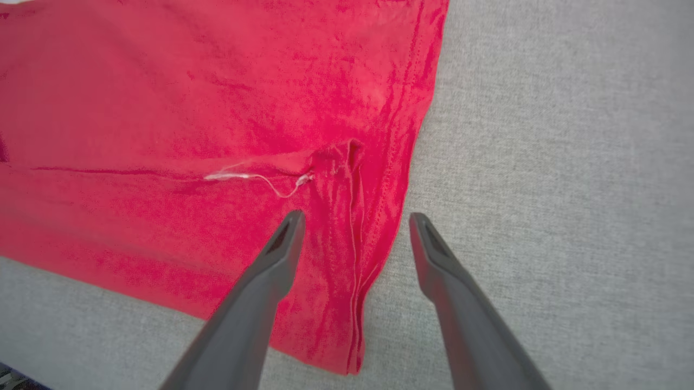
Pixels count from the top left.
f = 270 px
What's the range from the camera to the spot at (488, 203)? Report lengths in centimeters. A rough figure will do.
14 cm
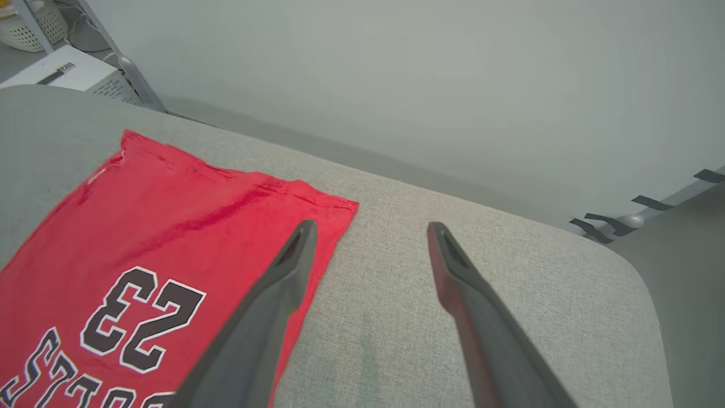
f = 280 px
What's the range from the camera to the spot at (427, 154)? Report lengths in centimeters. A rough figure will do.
58 cm
